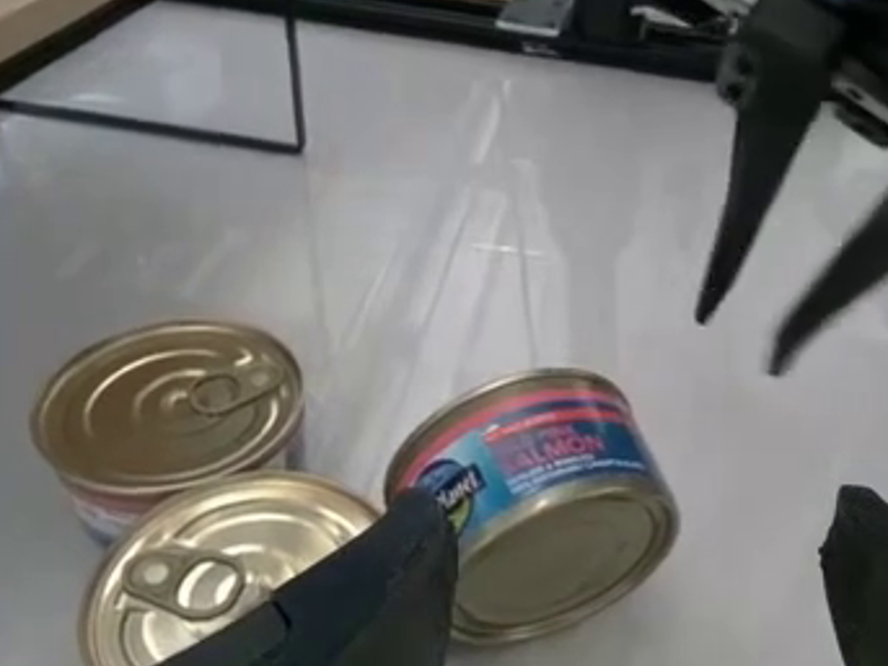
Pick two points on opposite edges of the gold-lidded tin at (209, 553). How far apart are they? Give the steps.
Physical size ≈ 7.7 cm
Edges: (82, 642), (320, 477)
Size in pixels = √((320 − 82)² + (642 − 477)²) = 290 px
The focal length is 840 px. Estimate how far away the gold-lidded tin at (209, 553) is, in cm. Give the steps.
Depth = focal length × physical size ÷ size in pixels = 840 × 7.7 ÷ 290 = 22.3 cm
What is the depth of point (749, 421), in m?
0.374
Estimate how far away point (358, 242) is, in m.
0.448
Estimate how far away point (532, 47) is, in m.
0.663
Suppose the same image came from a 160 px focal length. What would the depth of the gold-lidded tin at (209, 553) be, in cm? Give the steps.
Depth = focal length × physical size ÷ size in pixels = 160 × 7.7 ÷ 290 = 4.2 cm
